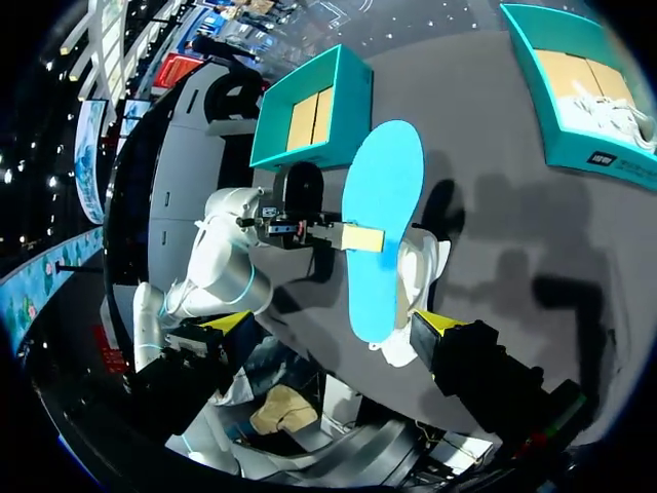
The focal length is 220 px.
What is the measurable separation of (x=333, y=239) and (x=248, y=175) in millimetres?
2723

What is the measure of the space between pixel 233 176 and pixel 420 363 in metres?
2.695

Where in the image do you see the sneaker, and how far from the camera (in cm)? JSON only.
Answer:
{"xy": [419, 272], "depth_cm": 34.1}

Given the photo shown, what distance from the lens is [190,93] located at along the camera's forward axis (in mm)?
1735

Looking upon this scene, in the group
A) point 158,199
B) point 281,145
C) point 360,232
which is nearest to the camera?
point 360,232

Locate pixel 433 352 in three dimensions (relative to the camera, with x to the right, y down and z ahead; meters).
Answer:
(0.046, 0.053, 0.082)

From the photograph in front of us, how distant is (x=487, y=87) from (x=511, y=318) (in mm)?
457

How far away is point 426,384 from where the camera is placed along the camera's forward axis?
372mm

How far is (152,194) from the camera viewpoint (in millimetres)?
1701

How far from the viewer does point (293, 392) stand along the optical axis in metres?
1.495

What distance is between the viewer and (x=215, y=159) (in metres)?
2.219

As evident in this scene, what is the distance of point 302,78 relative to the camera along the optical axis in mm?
547

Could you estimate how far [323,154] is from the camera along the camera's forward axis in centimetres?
47.9

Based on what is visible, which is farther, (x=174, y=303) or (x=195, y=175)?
(x=195, y=175)

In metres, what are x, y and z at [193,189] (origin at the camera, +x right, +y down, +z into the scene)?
(-1.594, -0.540, 2.078)

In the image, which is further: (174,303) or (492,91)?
(174,303)

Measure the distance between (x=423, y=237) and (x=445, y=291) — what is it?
136mm

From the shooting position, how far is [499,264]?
30.2 cm

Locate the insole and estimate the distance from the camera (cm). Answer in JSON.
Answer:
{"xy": [382, 205], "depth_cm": 21.5}
